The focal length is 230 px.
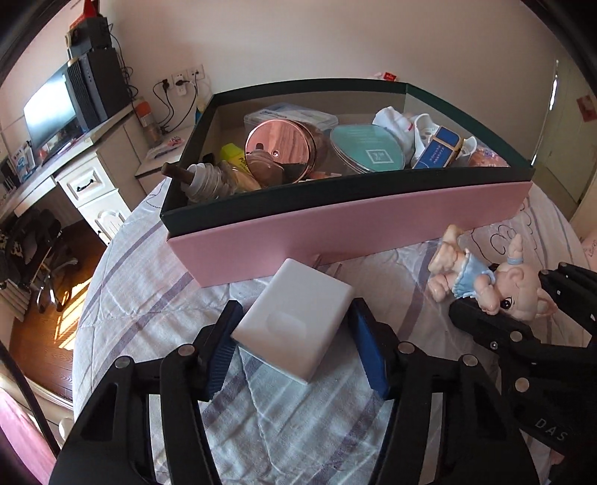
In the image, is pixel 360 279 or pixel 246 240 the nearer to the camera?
pixel 246 240

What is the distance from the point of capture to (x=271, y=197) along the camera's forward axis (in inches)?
3.70

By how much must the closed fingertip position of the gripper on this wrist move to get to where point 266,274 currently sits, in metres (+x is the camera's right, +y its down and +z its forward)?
(-0.015, -0.018, 0.001)

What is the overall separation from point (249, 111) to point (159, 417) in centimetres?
31.6

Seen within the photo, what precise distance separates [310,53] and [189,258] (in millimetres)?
1275

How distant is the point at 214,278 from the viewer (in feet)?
0.412

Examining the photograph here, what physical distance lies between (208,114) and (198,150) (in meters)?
0.081

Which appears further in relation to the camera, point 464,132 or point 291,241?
point 464,132

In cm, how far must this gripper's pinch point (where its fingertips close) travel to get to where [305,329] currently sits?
3.8

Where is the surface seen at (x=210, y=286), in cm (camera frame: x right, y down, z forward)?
(-5.0, 2.4, 13.1)

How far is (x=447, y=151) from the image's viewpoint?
12.1 centimetres

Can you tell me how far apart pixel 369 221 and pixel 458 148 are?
0.094 m

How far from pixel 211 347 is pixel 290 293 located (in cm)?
4.3

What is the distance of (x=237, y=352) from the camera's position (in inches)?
4.11

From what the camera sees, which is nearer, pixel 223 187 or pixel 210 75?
pixel 223 187

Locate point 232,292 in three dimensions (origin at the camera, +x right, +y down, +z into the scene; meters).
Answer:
(-0.035, 0.027, 0.128)

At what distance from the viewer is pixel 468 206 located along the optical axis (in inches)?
4.67

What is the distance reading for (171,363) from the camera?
0.065 metres

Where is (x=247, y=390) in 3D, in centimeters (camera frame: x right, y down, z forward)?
(-2.2, 6.8, 9.2)

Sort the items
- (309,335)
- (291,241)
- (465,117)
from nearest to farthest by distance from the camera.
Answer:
(309,335) < (291,241) < (465,117)

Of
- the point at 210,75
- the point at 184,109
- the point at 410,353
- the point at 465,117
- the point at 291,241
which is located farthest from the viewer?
the point at 184,109

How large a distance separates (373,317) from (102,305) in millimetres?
178

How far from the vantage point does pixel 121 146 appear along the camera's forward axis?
72.3 centimetres

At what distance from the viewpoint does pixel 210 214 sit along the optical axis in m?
0.094

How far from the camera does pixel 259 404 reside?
0.087 m

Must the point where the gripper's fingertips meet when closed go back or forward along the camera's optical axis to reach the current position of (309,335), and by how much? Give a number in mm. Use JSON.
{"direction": "back", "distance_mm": 40}

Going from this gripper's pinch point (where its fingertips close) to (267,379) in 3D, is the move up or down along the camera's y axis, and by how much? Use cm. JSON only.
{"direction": "down", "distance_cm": 2.9}
